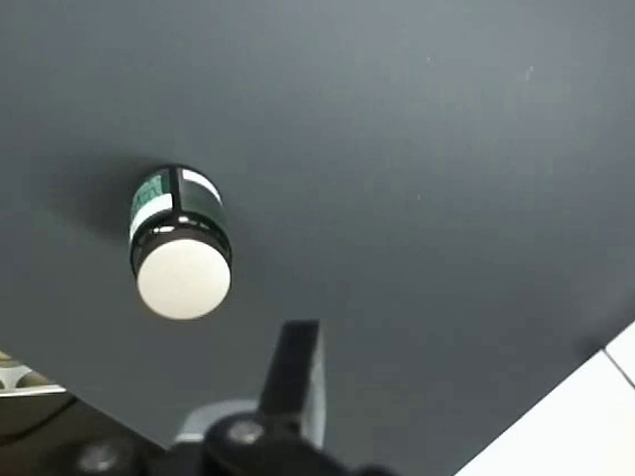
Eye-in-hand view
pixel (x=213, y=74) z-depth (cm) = 57
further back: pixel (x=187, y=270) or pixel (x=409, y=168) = pixel (x=409, y=168)
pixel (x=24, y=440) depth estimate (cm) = 141
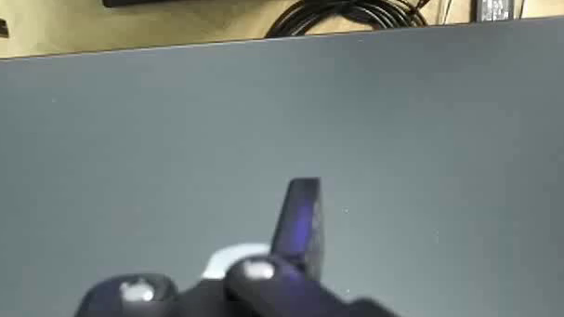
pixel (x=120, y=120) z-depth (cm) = 50
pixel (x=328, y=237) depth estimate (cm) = 49
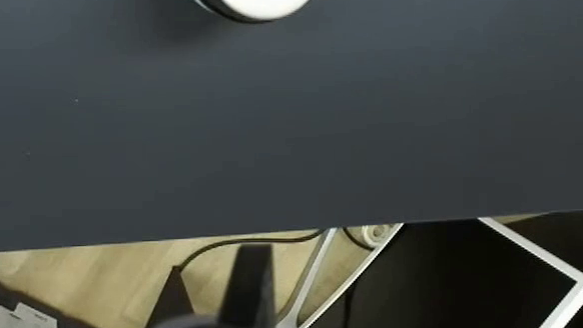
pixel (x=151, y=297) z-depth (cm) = 129
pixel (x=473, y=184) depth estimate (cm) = 51
